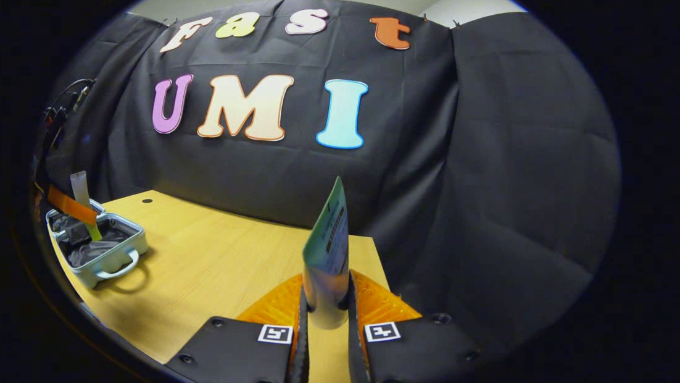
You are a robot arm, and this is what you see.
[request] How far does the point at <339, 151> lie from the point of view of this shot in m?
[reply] 0.679 metres
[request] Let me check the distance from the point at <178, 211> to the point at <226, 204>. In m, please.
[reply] 0.206 metres
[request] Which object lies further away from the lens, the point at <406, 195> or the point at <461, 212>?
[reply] the point at <406, 195>
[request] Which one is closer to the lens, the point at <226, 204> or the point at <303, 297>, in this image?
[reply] the point at <303, 297>
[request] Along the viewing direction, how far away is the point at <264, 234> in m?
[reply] 0.604 metres
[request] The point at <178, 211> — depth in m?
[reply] 0.550 metres
